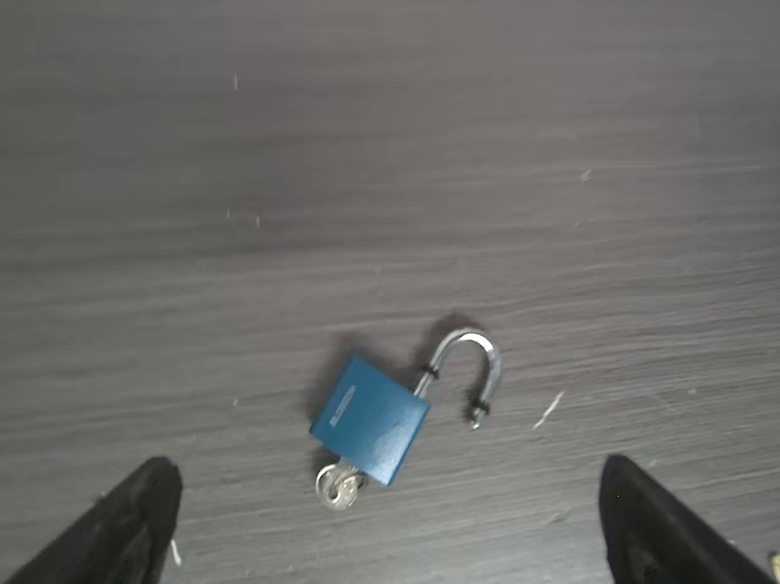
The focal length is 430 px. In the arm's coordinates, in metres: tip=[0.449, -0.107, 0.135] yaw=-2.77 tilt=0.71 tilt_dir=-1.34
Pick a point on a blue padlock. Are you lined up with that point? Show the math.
Blue padlock: pixel (373, 417)
Where the gripper would land if lowered vertically: (350, 414)
Offset right in the picture ≈ 0.010 m
Offset up in the picture ≈ -0.002 m
Picture right, in the arm's axes = (cos(yaw), sin(yaw)) = (cos(-2.77), sin(-2.77)) = (-0.932, -0.363)
Picture up, in the arm's axes = (-sin(yaw), cos(yaw)) = (0.363, -0.932)
Move = offset right · picture right + offset up · picture up = 0.010 · (-0.932, -0.363) + (-0.002) · (0.363, -0.932) = (-0.010, -0.002) m
New position = tip + move = (0.449, -0.107) + (-0.010, -0.002) = (0.439, -0.109) m
Length of the move = √((-0.010)² + (-0.002)²) = 0.010 m
Lined up (within 0.02 m)? 0.010 < 0.02, so yes
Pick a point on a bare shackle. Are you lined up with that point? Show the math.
Bare shackle: pixel (463, 336)
Where the gripper would land if lowered vertically: (350, 414)
Offset right in the picture ≈ 0.059 m
Offset up in the picture ≈ 0.032 m
Picture right, in the arm's axes = (cos(yaw), sin(yaw)) = (cos(-2.77), sin(-2.77)) = (-0.932, -0.363)
Picture up, in the arm's axes = (-sin(yaw), cos(yaw)) = (0.363, -0.932)
Move = offset right · picture right + offset up · picture up = 0.059 · (-0.932, -0.363) + 0.032 · (0.363, -0.932) = (-0.043, -0.051) m
New position = tip + move = (0.449, -0.107) + (-0.043, -0.051) = (0.406, -0.158) m
Length of the move = √((-0.043)² + (-0.051)²) = 0.067 m
Lined up (within 0.02 m)? 0.067 ≥ 0.02, so no
